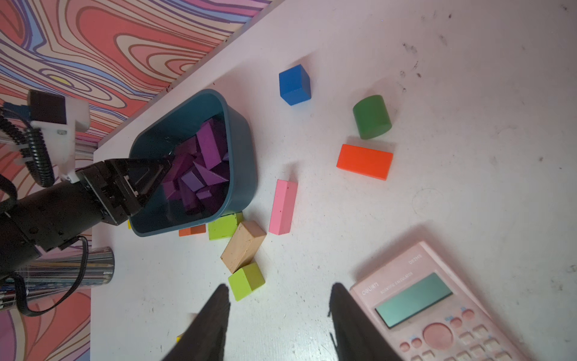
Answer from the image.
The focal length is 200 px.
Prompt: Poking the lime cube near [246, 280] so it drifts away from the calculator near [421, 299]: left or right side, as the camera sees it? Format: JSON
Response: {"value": "right"}

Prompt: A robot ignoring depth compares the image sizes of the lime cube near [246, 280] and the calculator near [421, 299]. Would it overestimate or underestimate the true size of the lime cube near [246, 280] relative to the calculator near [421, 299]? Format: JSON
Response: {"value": "underestimate"}

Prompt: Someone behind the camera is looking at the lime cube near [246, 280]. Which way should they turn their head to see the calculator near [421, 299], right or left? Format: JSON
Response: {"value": "right"}

